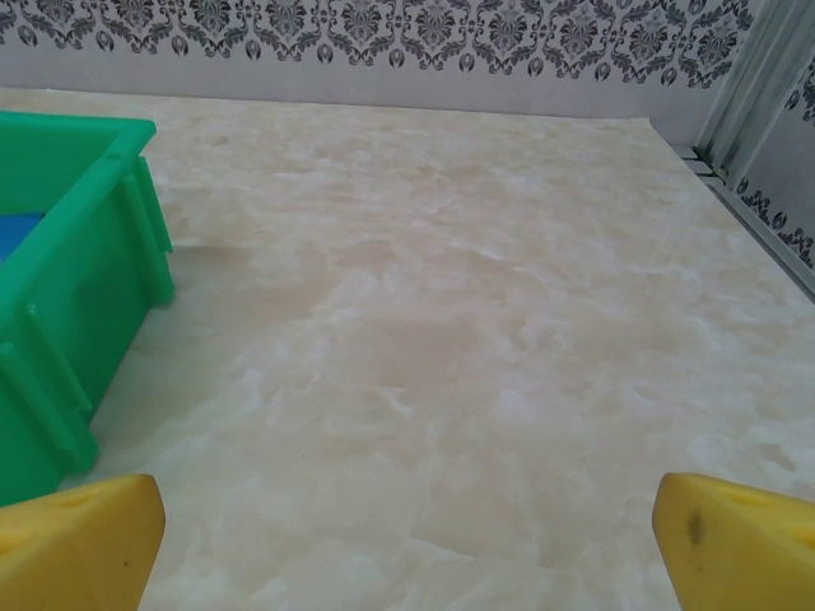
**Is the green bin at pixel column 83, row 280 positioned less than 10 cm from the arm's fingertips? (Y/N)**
N

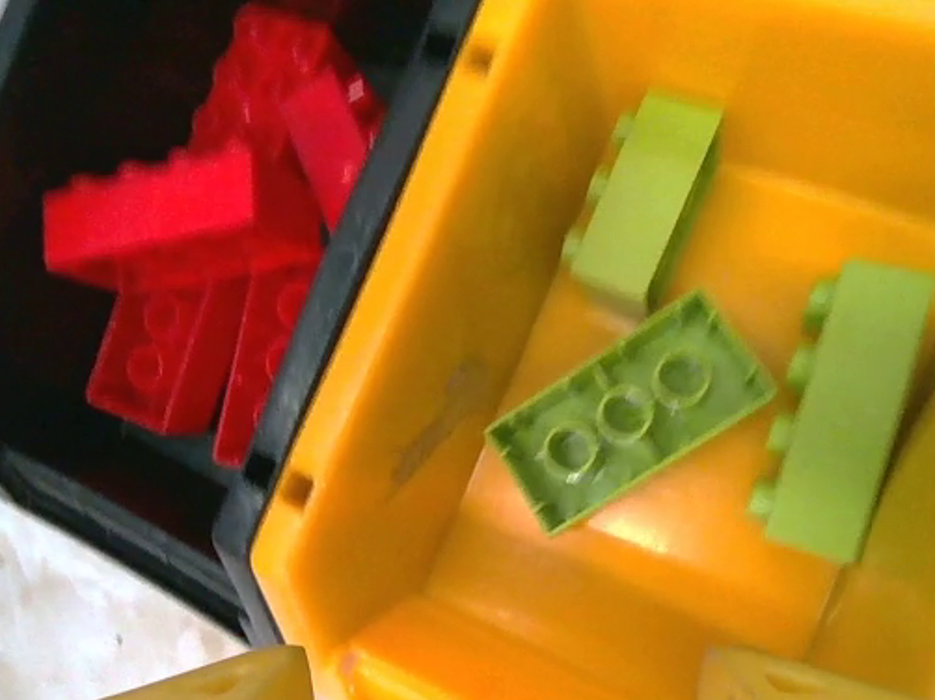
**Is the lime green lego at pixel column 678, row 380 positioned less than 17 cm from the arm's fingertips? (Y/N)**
Y

